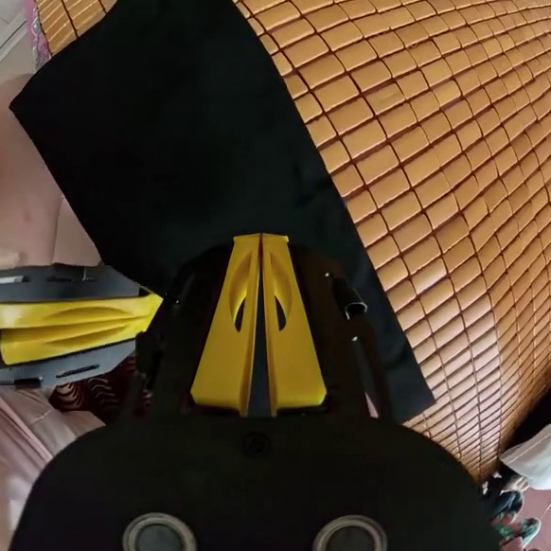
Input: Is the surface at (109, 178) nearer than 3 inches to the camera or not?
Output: No.
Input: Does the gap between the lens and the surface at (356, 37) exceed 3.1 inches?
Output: Yes.
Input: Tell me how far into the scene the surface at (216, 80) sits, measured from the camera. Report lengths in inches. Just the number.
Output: 6.6
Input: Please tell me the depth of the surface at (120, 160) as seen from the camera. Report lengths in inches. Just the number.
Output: 7.0
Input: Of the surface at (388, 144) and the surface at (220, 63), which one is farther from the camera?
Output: surface at (388, 144)
